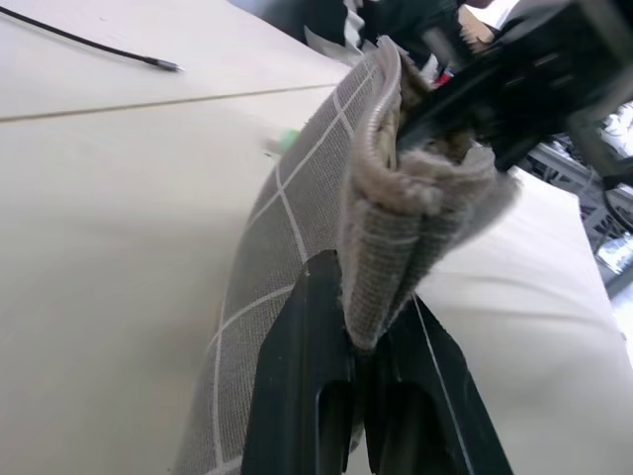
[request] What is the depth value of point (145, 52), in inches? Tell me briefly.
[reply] Seen from the camera, point (145, 52) lies at a depth of 13.7 inches.
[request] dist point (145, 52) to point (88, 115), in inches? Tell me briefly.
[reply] Point (88, 115) lies at a distance from point (145, 52) of about 5.4 inches.
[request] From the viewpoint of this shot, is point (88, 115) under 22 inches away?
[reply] yes
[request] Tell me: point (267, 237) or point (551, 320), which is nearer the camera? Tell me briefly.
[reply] Looking at point (267, 237) and point (551, 320), the camera sits closer to point (267, 237).
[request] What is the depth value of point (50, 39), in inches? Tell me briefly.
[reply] Relative to the camera, point (50, 39) sits at a depth of 11.7 inches.
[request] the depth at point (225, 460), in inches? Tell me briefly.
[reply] The z-distance from the camera to point (225, 460) is 3.5 inches.
